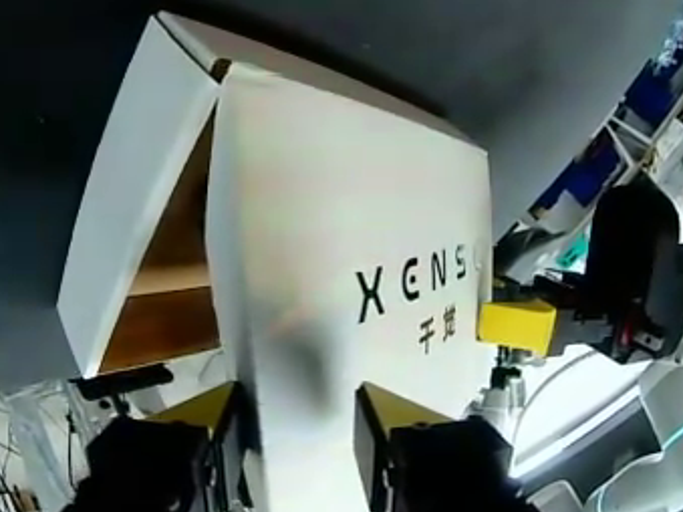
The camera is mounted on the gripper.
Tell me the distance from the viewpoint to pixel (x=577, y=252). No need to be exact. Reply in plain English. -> Along the camera's viewing axis, pixel (x=577, y=252) is 153 inches out.
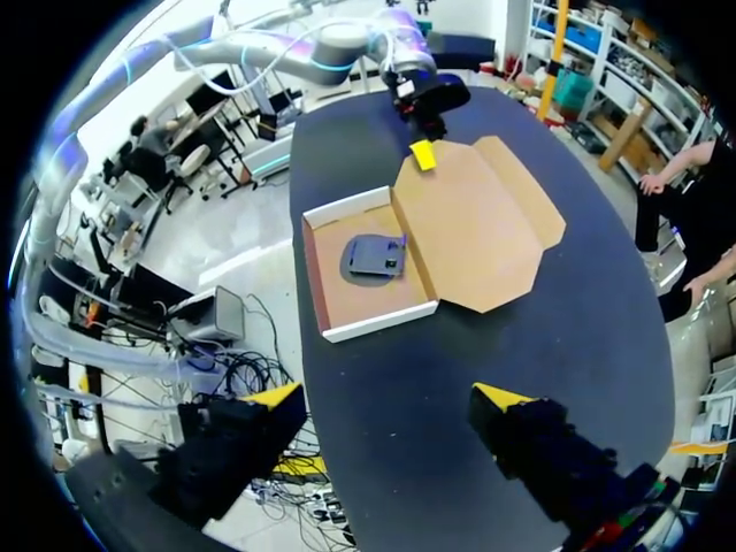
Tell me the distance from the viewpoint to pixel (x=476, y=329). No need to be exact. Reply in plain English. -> Along the camera's viewing axis, pixel (x=476, y=329) is 12 inches out.
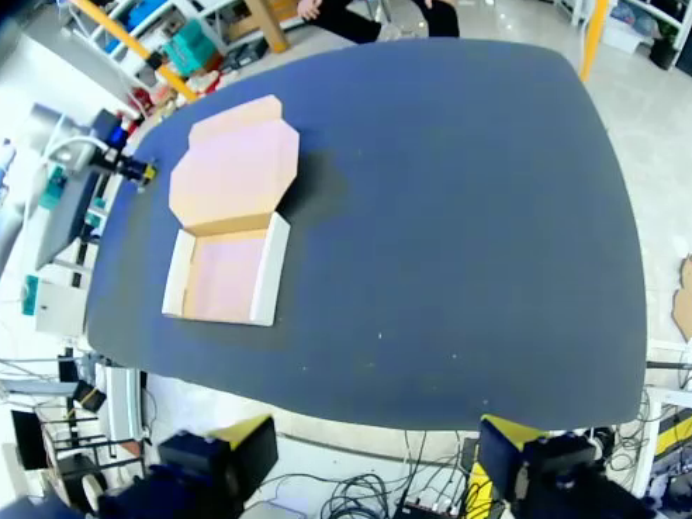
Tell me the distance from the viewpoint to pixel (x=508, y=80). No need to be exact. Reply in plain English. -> Along the camera's viewing axis, pixel (x=508, y=80) is 15 inches out.
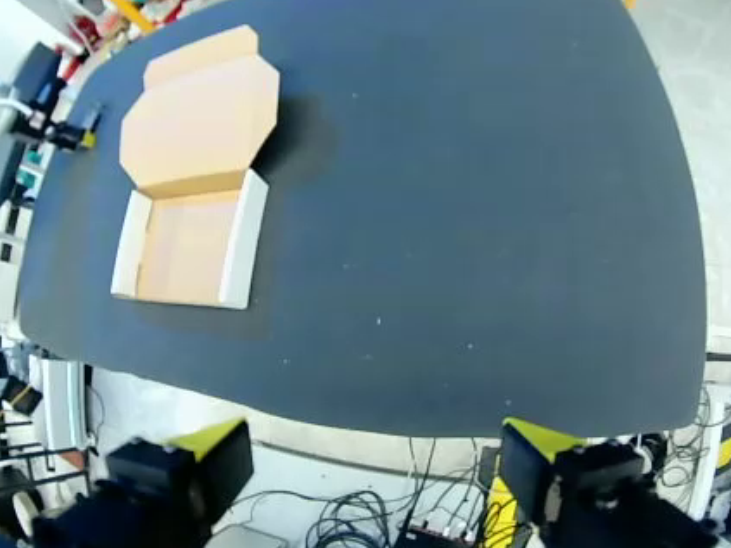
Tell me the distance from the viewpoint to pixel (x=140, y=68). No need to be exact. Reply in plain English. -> Along the camera's viewing axis, pixel (x=140, y=68) is 22 inches out.
